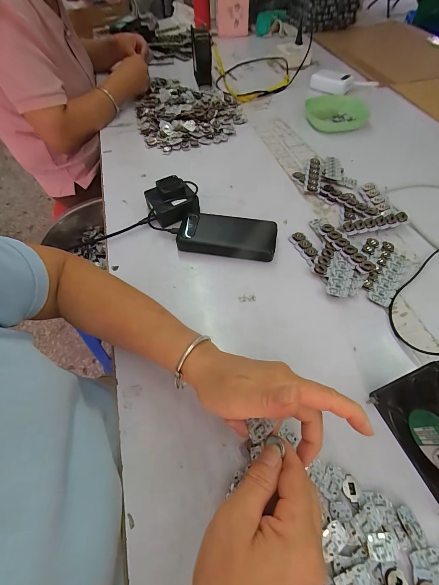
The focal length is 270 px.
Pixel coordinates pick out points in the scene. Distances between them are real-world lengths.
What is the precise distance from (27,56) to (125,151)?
22.0 centimetres

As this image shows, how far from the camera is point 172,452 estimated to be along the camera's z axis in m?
0.285

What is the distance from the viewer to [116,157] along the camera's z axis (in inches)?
23.78

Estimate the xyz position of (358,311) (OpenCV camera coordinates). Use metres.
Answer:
(0.194, 0.026, 0.369)

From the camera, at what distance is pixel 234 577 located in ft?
0.487

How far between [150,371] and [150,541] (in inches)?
6.30

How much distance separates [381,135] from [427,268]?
390 mm

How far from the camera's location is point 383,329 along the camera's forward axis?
35.4 cm

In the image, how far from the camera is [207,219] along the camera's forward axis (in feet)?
1.466

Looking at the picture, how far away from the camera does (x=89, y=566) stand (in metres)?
0.196

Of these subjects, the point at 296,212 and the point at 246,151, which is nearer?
the point at 296,212

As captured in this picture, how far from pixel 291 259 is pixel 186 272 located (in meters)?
0.169

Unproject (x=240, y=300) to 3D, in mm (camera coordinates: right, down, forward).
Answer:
(31, 11, 385)

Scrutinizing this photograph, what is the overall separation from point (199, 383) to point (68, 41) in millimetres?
858

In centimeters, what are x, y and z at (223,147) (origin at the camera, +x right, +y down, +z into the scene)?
(1.0, -33.3, 60.9)

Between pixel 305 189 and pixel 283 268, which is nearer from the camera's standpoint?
pixel 283 268

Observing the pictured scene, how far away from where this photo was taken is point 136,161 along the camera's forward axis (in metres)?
0.577

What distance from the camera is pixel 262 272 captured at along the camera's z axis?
0.408 metres

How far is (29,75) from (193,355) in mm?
645

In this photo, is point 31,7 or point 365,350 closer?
point 365,350

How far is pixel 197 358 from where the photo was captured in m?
0.238

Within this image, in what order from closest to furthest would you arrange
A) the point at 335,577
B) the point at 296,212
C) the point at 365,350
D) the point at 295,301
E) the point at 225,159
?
the point at 335,577
the point at 365,350
the point at 295,301
the point at 296,212
the point at 225,159

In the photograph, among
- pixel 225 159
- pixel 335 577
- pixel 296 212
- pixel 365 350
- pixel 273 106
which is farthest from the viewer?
pixel 273 106
